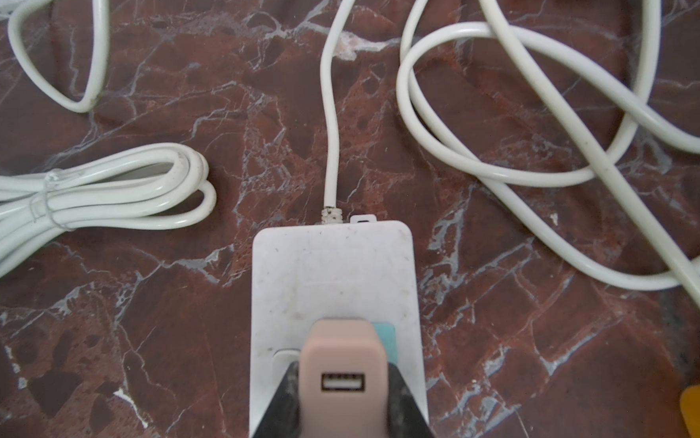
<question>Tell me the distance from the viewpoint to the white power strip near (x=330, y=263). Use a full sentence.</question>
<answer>The depth of the white power strip near (x=330, y=263) is 5.0 inches.</answer>
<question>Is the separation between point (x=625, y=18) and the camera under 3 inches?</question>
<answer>No.</answer>
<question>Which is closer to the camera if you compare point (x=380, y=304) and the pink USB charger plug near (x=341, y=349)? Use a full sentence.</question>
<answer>Measured from the camera, the closer of point (x=380, y=304) and the pink USB charger plug near (x=341, y=349) is the pink USB charger plug near (x=341, y=349).</answer>
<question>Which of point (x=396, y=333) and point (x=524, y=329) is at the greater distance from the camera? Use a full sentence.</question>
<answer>Measured from the camera, the farther of point (x=396, y=333) and point (x=524, y=329) is point (x=524, y=329).</answer>
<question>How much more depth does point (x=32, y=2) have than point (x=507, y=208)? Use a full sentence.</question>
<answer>The offset in depth of point (x=32, y=2) relative to point (x=507, y=208) is 1.3 inches.</answer>
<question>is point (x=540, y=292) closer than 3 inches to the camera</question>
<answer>No.</answer>
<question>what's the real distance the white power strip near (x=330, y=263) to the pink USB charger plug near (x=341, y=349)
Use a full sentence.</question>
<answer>The distance of the white power strip near (x=330, y=263) from the pink USB charger plug near (x=341, y=349) is about 2.1 inches.</answer>
